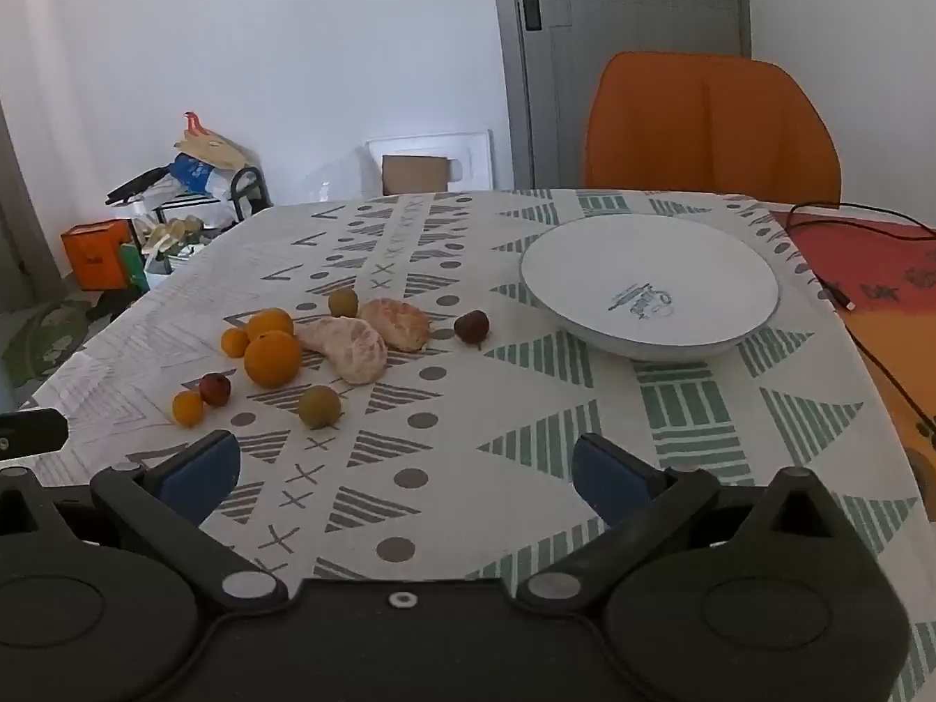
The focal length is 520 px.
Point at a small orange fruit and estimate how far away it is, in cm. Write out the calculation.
Position in the image: (274, 355)
Endpoints: (272, 330), (272, 388)
Size in the image = 388 - 330 = 58 px
Physical size ≈ 4.1 cm
Distance = focal length · physical size / size in the image = 520 · 4.1 / 58 = 36.8 cm
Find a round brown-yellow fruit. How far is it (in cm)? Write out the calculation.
Position in the image: (320, 405)
Endpoints: (297, 407), (341, 407)
Size in the image = 341 - 297 = 44 px
Physical size ≈ 2.8 cm
Distance = focal length · physical size / size in the image = 520 · 2.8 / 44 = 33.1 cm
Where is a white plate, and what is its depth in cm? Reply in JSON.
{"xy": [657, 288], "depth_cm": 39.2}
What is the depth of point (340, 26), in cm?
165.3
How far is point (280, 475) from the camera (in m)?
0.293
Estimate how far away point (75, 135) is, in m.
2.135
